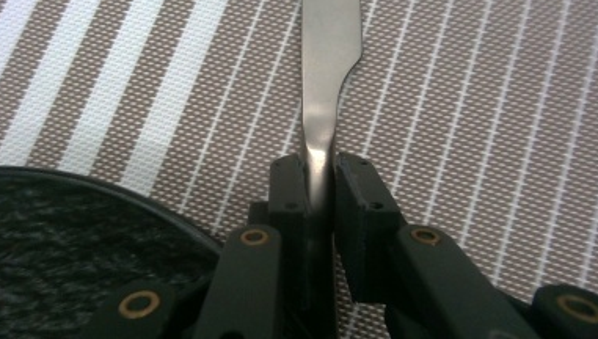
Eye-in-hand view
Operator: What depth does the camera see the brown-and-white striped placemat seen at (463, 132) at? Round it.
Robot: 12 centimetres
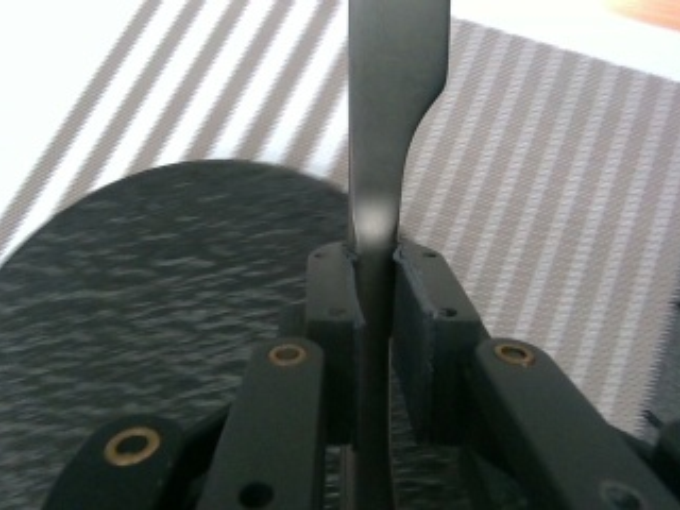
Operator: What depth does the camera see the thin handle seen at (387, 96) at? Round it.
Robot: 10 centimetres
